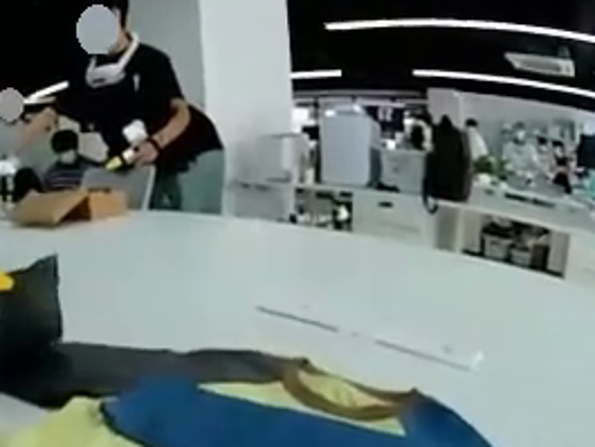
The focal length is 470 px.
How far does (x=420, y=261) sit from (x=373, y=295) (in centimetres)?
28.1

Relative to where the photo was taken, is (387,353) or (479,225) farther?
(479,225)

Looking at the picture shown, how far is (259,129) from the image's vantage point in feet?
10.529

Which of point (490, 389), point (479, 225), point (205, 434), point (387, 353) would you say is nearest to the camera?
point (205, 434)

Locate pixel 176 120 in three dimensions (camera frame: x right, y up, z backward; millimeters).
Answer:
(-396, 370, -1600)

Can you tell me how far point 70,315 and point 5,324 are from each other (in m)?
0.200

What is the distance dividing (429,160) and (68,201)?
1.718 metres

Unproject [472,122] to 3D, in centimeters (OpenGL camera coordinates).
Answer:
(240.2, 146.1, -609.9)

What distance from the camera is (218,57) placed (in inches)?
112.69

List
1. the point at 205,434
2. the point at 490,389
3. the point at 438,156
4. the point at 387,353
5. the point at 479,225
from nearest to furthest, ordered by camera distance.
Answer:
1. the point at 205,434
2. the point at 490,389
3. the point at 387,353
4. the point at 438,156
5. the point at 479,225

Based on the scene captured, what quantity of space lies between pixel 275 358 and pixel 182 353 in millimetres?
96

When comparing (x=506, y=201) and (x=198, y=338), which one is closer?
(x=198, y=338)

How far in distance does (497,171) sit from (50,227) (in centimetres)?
489.9

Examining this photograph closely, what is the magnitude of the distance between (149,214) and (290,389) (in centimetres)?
117.3

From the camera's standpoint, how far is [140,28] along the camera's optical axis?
9.619ft

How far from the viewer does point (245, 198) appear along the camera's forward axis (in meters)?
3.053

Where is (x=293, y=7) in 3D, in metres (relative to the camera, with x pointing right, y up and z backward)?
(0.094, 2.267, -4.652)

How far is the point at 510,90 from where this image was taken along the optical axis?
596.9 cm

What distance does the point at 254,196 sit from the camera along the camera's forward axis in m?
3.032

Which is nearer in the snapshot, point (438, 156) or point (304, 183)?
point (438, 156)

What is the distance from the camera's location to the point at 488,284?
837 mm

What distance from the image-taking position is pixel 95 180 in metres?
1.601

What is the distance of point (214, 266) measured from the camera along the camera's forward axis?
32.86 inches
